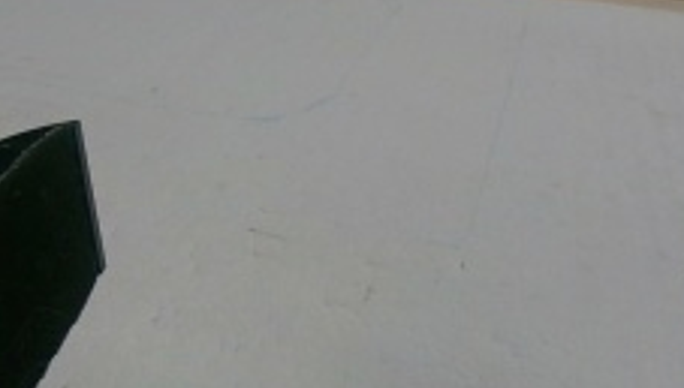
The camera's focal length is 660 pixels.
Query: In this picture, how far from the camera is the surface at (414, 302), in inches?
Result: 7.2 in.
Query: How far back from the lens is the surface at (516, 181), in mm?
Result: 230 mm.
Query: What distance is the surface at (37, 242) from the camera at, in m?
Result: 0.079 m.
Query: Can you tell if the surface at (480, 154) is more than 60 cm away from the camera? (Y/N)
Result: N.
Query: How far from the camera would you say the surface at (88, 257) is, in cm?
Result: 9.3 cm.
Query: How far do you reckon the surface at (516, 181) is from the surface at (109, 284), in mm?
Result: 138 mm.
